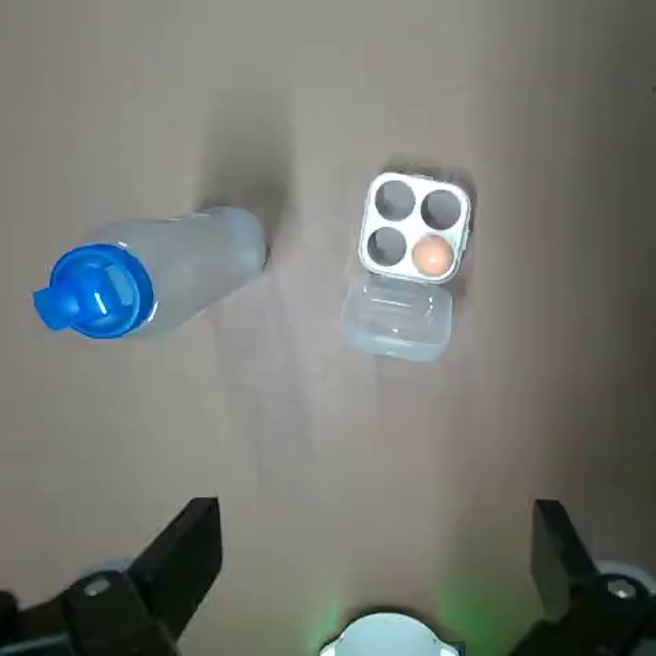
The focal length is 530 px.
[request] Along the approach direction, how far is the bottle past the fingertips?
[reply] 20.5 cm
[request] Before approaching the bottle, how far must I move horizontally and vertically to be lined up?
[reply] left 17.5 cm, then up 6.4 cm
[request] How far is the fingertip position from the egg box at x=407, y=208?
[reply] 43.5 cm
